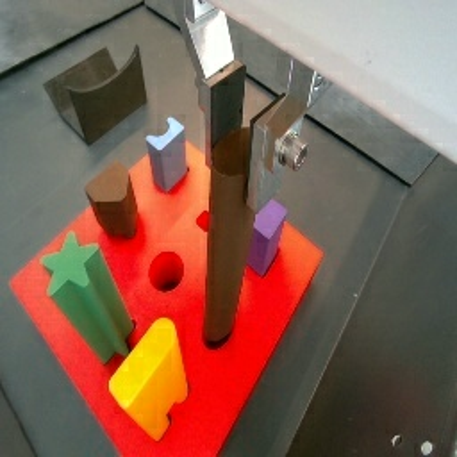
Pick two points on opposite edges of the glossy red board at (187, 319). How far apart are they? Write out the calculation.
Real size ≈ 22.8 cm
Edges: (83, 214), (254, 386)
Apparent size = √((254 - 83)² + (386 - 214)²) = 243 px
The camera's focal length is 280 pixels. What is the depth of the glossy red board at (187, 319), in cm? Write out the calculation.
Depth = focal length × real size / apparent size = 280 × 22.8 / 243 = 26.3 cm
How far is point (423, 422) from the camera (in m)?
0.160
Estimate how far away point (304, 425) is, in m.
0.265
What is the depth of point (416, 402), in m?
0.173
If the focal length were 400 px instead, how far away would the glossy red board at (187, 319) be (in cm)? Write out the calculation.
Depth = focal length × real size / apparent size = 400 × 22.8 / 243 = 37.5 cm
